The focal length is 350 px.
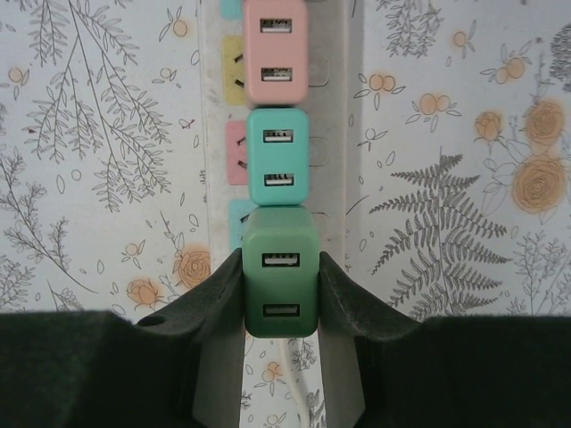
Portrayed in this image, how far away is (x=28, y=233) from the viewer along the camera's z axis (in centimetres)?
21.5

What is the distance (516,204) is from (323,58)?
0.557 ft

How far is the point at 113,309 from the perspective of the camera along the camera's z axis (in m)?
0.230

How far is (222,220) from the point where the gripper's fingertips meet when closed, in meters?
0.058

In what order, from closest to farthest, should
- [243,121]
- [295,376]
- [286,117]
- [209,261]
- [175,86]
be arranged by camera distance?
[286,117] → [243,121] → [175,86] → [209,261] → [295,376]

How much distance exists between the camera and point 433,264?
24.5cm

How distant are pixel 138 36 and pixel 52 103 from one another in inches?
2.53

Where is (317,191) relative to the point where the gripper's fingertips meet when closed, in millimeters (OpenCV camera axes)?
(18, -31, 47)

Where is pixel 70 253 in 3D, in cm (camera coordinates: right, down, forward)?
(-13.7, 2.6, 22.0)

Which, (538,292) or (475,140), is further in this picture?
(538,292)

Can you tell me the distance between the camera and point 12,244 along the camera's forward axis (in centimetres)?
21.6

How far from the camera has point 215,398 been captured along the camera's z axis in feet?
0.191

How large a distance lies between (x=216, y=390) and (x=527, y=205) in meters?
0.260

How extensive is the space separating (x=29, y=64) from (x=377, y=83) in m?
0.204

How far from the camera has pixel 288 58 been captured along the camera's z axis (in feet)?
0.452

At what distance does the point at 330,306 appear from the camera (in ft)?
0.281

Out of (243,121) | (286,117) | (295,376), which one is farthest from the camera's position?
(295,376)

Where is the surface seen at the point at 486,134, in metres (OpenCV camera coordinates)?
(0.132, -0.052, 0.230)

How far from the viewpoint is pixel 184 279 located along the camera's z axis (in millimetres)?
230

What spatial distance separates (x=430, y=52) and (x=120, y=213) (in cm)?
21.8

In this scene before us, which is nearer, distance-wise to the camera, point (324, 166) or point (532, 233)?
point (324, 166)

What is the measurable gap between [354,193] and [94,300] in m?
0.184

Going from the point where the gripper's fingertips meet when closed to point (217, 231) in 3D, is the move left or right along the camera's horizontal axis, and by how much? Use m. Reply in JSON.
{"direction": "left", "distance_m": 0.037}

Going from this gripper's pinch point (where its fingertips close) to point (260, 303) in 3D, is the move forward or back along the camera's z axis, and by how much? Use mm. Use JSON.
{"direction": "back", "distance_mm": 41}

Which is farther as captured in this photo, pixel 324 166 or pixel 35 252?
pixel 35 252

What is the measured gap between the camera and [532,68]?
0.224 m

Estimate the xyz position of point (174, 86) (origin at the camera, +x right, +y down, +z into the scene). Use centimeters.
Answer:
(-6.7, -7.5, 20.7)
